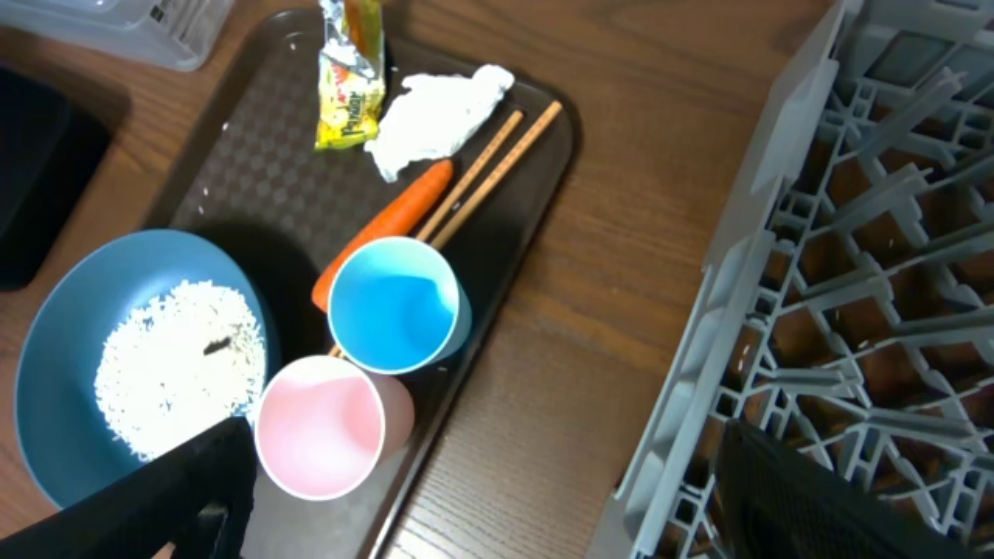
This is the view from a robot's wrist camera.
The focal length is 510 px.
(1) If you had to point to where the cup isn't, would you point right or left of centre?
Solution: right
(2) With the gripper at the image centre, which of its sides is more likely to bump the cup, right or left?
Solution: left
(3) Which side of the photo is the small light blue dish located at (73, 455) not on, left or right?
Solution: right
